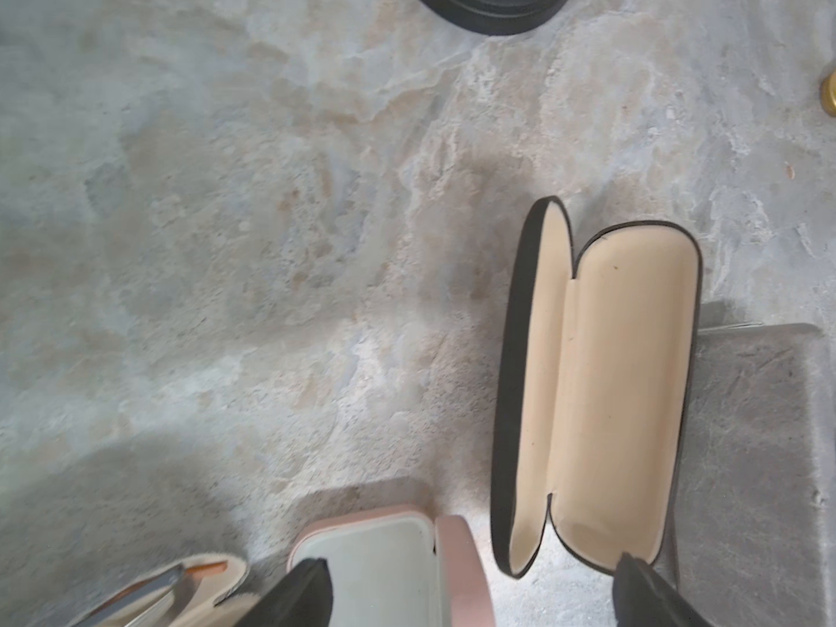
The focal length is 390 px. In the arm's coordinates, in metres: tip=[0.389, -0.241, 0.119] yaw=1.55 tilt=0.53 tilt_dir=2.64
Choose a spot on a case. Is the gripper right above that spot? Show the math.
Case: at (603, 312)
Spot straight below the gripper: (420, 460)
Gap right in the image ≈ 0.097 m
Gap up in the image ≈ 0.071 m
Image right, in the arm's axes = (cos(yaw), sin(yaw)) = (cos(1.55), sin(1.55)) = (0.021, 1.000)
Image up, in the arm's axes = (-sin(yaw), cos(yaw)) = (-1.000, 0.021)
Move = gap right × image right + gap up × image up = 0.097 × (0.021, 1.000) + 0.071 × (-1.000, 0.021) = (-0.069, 0.098) m
New position = tip + move = (0.389, -0.241) + (-0.069, 0.098) = (0.320, -0.143) m
Distance to move = √((-0.069)² + 0.098²) = 0.120 m
Lined up (within 0.02 m)? 0.120 ≥ 0.02, so no
